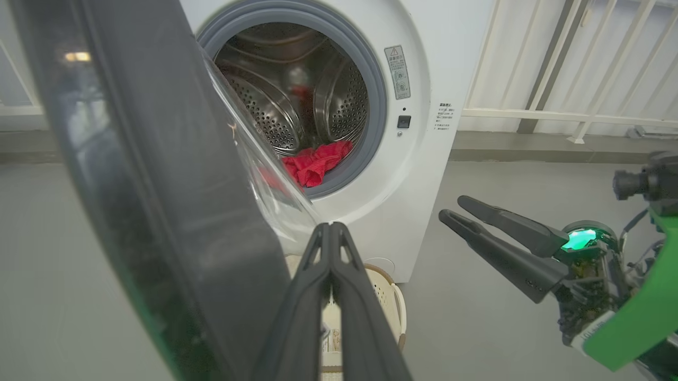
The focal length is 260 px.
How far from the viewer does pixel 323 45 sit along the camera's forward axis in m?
0.67

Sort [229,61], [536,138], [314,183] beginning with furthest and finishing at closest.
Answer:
1. [536,138]
2. [229,61]
3. [314,183]

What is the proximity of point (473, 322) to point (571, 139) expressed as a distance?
1.43 metres

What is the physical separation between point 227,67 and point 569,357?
3.583 ft

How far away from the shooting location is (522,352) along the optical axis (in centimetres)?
56.0

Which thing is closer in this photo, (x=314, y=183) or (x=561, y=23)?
(x=314, y=183)

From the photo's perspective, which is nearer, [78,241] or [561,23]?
[78,241]

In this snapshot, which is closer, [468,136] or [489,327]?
[489,327]

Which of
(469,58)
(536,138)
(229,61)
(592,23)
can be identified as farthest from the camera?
(536,138)

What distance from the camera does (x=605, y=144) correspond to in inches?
54.34

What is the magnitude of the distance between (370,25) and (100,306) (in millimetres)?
869

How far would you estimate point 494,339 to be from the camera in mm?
583

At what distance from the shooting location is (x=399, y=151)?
0.48 meters

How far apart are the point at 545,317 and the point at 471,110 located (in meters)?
0.97

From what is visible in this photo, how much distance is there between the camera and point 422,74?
400 mm

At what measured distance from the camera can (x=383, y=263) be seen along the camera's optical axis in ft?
2.08

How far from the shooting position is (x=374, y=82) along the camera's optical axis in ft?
1.33

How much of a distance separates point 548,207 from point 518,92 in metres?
0.69

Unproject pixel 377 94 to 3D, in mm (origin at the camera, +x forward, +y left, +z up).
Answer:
(417, -63, 144)

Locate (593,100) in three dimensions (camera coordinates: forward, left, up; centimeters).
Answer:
(133.3, -138.7, 45.4)

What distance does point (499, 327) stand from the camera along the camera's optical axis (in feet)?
2.00

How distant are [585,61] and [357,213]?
1.53 m

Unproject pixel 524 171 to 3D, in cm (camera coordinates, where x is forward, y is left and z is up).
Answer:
(121.7, -89.3, 5.9)
